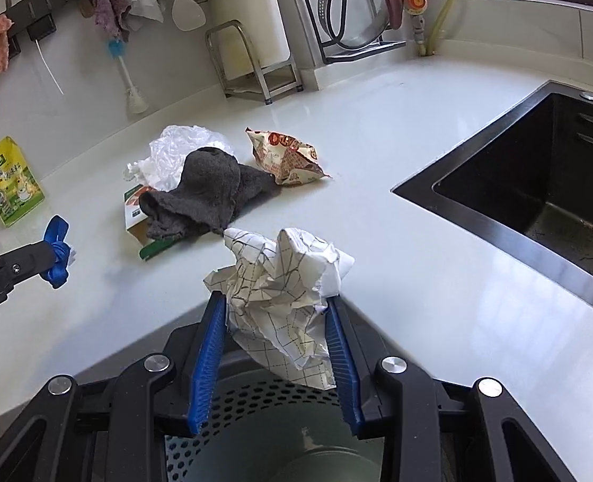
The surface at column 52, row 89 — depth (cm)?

About 49.7 centimetres.

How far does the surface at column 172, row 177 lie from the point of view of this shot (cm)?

About 30.4 centimetres.

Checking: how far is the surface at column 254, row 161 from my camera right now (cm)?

About 36.8 centimetres.

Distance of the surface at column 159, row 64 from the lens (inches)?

About 23.7 inches.

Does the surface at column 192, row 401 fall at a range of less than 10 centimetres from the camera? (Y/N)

Y.

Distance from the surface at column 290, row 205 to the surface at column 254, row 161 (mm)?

About 118 millimetres.

